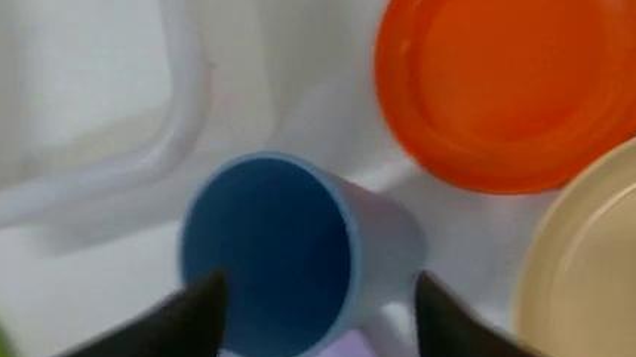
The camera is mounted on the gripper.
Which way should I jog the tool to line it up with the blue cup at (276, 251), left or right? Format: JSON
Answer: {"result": "left"}
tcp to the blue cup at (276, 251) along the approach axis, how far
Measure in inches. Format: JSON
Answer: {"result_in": 4}
